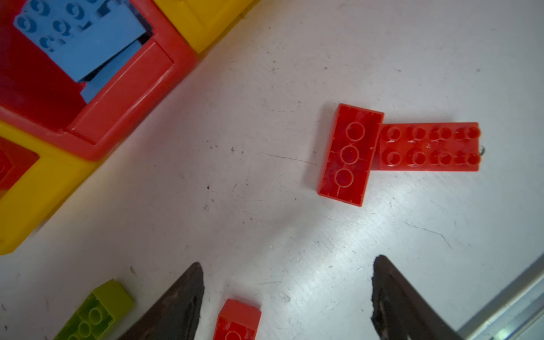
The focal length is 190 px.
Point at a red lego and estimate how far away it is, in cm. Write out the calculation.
Pixel: (356, 126)
Edges: (327, 148), (372, 160)
Apparent size = √((372 − 327)² + (160 − 148)²) = 47 px
Physical size ≈ 3.2 cm
Depth = focal length × physical size ÷ apparent size = 190 × 3.2 ÷ 47 = 12.9 cm
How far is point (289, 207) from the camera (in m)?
0.164
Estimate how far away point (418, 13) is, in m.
0.153
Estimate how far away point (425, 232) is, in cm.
14.9
